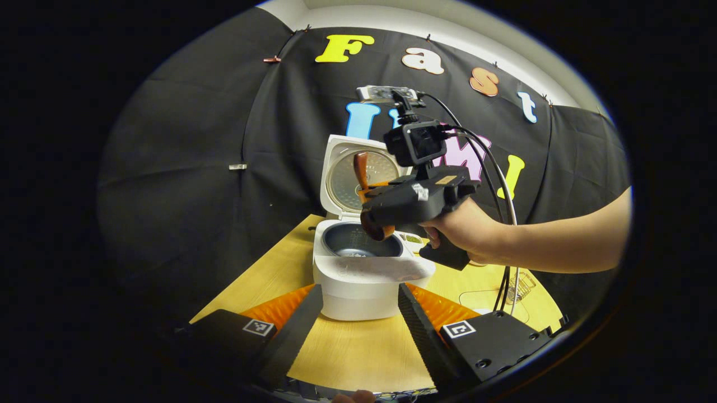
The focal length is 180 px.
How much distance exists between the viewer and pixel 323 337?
25.4 centimetres

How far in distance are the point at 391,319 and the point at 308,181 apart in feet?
2.434

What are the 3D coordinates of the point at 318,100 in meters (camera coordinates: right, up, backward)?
(-0.193, 0.572, -0.710)

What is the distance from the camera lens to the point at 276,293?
1.140ft

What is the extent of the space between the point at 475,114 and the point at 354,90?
634 mm

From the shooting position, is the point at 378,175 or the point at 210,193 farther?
the point at 210,193

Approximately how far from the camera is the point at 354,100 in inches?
27.73

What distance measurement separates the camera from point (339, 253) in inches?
19.81

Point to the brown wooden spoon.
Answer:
(361,168)

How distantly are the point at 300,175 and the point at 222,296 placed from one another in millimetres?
694

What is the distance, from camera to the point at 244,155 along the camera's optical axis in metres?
0.742

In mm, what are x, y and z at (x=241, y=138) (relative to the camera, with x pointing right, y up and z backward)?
(-581, 374, -690)

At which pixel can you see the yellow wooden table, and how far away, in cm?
[262,279], 37.9 cm

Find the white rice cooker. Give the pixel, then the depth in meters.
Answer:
[363, 279], 0.255 meters

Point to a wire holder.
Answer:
(520,285)

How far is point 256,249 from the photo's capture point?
91.7 cm

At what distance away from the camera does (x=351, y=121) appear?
2.437 feet

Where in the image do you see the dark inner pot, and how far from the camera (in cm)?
(359,247), 53.3 cm

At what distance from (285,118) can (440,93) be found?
0.783 m

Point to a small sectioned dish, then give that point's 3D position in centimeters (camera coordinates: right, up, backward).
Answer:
(413, 239), at (24.6, -17.3, -75.9)

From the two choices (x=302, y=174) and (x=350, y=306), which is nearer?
(x=350, y=306)

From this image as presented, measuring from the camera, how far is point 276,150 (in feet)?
2.571

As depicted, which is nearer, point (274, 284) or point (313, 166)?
point (274, 284)
